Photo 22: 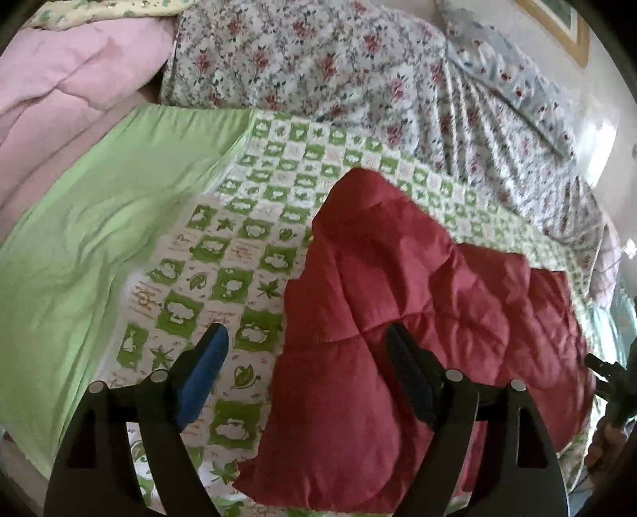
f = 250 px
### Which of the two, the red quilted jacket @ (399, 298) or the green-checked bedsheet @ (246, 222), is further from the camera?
the green-checked bedsheet

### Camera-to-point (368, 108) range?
44.6 cm

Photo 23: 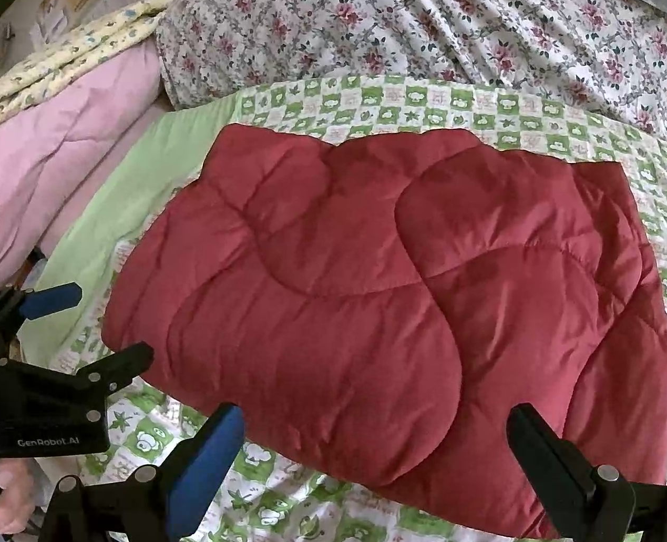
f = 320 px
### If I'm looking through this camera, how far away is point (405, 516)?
16.8 cm

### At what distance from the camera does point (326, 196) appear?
26.5 cm

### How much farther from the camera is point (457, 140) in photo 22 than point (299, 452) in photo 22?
34.7 cm

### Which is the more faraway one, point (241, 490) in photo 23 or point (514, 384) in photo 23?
point (241, 490) in photo 23

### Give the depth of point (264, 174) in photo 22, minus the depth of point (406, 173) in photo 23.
17.1 cm

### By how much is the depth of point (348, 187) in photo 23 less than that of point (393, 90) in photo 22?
13.9 cm

